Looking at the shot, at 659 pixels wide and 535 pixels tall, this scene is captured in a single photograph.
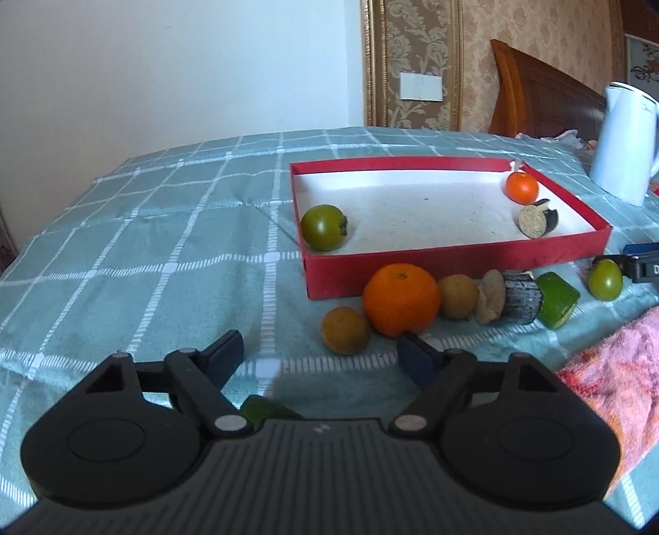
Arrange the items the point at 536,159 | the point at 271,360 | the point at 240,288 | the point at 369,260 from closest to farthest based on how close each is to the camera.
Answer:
the point at 271,360
the point at 369,260
the point at 240,288
the point at 536,159

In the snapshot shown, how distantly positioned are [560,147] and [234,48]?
39.36 inches

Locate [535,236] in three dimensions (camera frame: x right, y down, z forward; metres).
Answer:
(0.208, -0.023, 0.245)

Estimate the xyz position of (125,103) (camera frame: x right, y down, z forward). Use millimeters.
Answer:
(-540, -433, 636)

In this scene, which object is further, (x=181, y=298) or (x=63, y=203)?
(x=63, y=203)

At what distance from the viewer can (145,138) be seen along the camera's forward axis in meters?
0.712

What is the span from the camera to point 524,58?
35.35 inches

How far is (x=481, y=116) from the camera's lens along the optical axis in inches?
40.98

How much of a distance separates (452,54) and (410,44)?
0.191 m

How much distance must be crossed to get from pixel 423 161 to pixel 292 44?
0.658 m

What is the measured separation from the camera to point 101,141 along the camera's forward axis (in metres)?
0.661

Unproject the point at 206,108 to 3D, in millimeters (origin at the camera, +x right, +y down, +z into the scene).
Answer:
(-320, -425, 740)

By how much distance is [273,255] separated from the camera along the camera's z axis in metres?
0.243

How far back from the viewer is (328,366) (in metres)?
0.155

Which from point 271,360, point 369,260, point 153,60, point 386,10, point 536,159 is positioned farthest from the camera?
point 386,10

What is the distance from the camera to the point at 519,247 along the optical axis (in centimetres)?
19.2

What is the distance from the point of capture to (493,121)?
3.402 feet

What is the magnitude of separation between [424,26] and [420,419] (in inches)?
42.10

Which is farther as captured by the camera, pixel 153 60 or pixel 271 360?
pixel 153 60

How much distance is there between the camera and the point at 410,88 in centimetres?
82.9

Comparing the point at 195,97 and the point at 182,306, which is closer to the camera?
the point at 182,306

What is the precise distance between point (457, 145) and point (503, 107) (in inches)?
28.78

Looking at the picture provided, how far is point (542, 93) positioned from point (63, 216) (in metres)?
1.697
